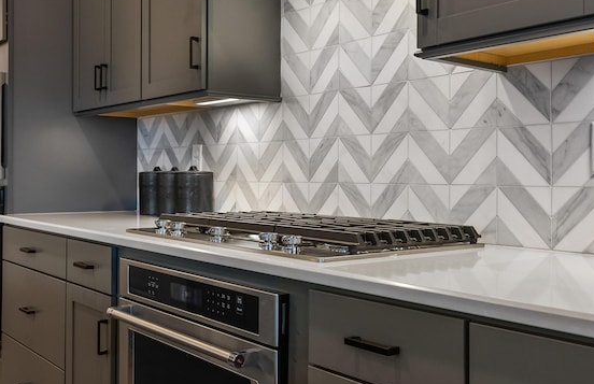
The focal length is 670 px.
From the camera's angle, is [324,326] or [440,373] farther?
[324,326]

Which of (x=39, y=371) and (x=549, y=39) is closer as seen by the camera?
(x=549, y=39)

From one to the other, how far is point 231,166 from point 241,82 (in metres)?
0.48

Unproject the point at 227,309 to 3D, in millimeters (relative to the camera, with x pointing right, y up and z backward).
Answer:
(-160, -270, -1557)

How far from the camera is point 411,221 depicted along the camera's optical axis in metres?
1.99

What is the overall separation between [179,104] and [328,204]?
863 mm

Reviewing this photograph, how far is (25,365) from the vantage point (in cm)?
268

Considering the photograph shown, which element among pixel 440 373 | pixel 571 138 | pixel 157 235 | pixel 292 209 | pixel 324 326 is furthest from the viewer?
pixel 292 209

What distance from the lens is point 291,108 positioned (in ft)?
7.98

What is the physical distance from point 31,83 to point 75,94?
7.6 inches

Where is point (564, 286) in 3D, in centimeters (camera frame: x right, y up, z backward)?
(45, -16, -112)

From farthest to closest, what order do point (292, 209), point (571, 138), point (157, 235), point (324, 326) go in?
point (292, 209)
point (157, 235)
point (571, 138)
point (324, 326)

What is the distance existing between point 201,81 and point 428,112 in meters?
0.80

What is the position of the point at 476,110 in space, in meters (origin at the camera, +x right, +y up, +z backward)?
(0.48, 0.22, -1.82)

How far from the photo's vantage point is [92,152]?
10.6ft

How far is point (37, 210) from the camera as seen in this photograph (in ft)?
10.0

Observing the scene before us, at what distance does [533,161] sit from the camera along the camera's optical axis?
1683 mm

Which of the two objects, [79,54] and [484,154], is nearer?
[484,154]

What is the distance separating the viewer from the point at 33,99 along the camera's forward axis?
306 centimetres

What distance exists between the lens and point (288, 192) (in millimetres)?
2450

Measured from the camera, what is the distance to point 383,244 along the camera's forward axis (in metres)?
1.54

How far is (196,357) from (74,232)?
2.67ft

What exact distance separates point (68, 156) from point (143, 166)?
14.5 inches
